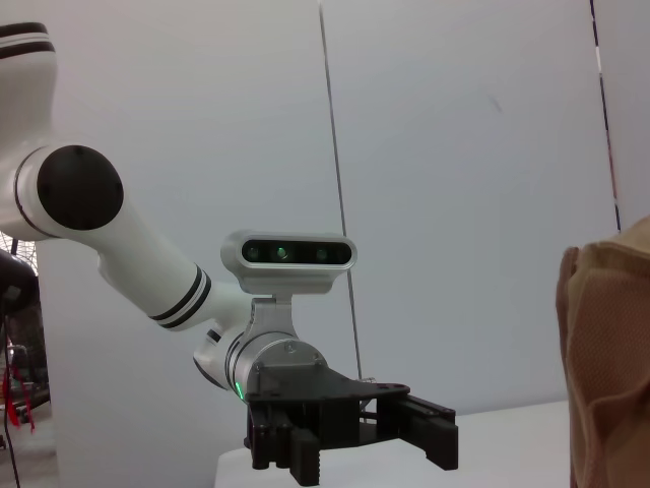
How far away from the viewer does pixel (x=108, y=95) sit, in millimeters? Return JSON.
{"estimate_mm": 801}
How far does pixel (x=94, y=309) lie from the point of view of this shot, in millimeters? Return JSON.
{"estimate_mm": 782}
Work out which of pixel (x=156, y=449) and pixel (x=6, y=258) is closer to the camera. Return JSON.
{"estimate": "pixel (x=156, y=449)"}
Has pixel (x=414, y=287) got more than 2000mm of space between it and the camera? Return JSON.
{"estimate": false}
I want to know how far pixel (x=390, y=212) is from pixel (x=6, y=258). (Unit: millimeters) Return JSON.
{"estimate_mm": 983}
Along the viewing direction, how far away is pixel (x=567, y=148), in millimeters? Return JSON.
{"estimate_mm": 889}
distance from camera to pixel (x=390, y=212), in millimeters? Return JSON.
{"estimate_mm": 849}
